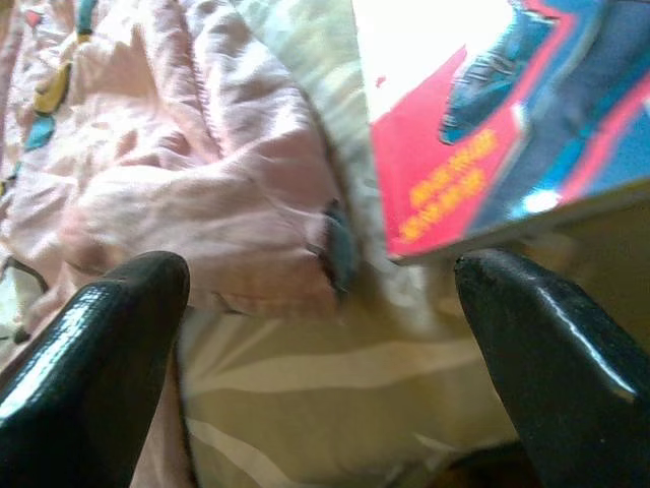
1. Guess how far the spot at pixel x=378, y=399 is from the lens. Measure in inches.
5.7 in.
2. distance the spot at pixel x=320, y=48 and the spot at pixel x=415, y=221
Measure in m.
0.100 m.
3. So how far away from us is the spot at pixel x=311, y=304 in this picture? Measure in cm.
14.1 cm.
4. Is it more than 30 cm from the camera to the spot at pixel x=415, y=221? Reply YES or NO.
NO.
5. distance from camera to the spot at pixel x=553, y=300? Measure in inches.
2.7 in.
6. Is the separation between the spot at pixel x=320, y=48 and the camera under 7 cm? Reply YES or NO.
NO.
